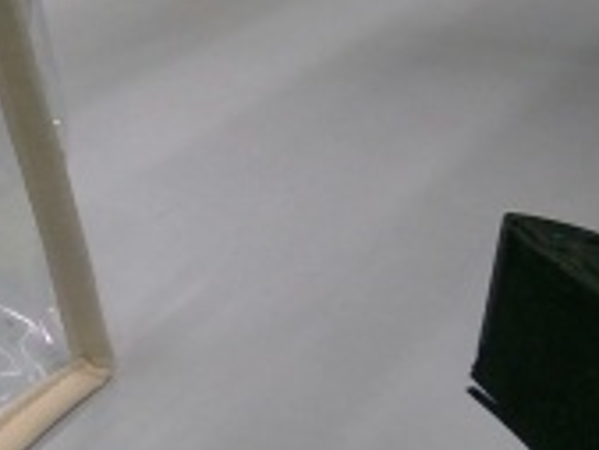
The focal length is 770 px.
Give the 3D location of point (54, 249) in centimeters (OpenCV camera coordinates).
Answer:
(-5.9, 0.6, 17.8)

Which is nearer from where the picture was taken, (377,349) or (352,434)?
(352,434)

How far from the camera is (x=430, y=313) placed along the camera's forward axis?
0.773ft

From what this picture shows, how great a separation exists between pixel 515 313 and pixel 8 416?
0.137 m

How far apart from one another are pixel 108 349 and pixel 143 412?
2.0 centimetres

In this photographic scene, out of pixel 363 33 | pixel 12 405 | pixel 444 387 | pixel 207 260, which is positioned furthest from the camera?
pixel 363 33

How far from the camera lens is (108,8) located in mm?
460

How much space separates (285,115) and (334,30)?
0.109 metres

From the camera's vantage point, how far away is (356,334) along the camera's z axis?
22.5cm

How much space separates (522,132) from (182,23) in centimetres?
20.3

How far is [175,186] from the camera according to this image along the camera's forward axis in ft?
0.944

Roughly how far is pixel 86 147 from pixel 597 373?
259mm

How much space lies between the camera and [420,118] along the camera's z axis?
344mm

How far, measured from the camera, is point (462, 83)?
1.242ft

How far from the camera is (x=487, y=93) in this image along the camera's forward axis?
0.369 metres

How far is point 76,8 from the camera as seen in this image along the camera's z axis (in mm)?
459

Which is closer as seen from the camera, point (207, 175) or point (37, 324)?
point (37, 324)

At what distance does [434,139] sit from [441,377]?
13.9 centimetres

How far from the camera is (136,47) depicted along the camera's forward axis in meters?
0.408

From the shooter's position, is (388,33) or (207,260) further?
(388,33)

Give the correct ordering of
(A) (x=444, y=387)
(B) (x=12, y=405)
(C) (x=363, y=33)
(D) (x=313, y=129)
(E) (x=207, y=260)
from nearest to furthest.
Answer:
(B) (x=12, y=405) < (A) (x=444, y=387) < (E) (x=207, y=260) < (D) (x=313, y=129) < (C) (x=363, y=33)

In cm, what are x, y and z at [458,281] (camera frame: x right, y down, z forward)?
(4.7, 1.8, 25.0)

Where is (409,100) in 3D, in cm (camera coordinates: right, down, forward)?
(4.6, -5.5, 36.0)
